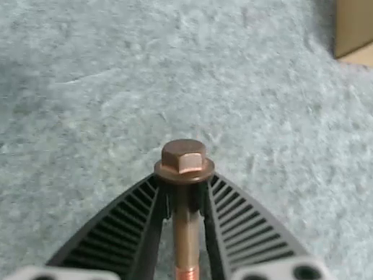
Question: How far away does the bolt at (184, 158) sit from the point where this was shot? Use a full sentence.
Answer: The bolt at (184, 158) lies at roughly 11.7 cm from the camera.

Question: i need the depth for point (70, 263)
Use a full sentence.
Answer: Looking through the camera, point (70, 263) is about 8.6 cm away.

Question: How far away does point (352, 128) sit from the point where this was shot? Use a full sentence.
Answer: The distance between the lens and point (352, 128) is 27.9 cm.

Question: Point (315, 115) is how far from the bolt at (184, 158)? Use a full sentence.
Answer: A string stretched from the bolt at (184, 158) to point (315, 115) would measure 19.2 cm.

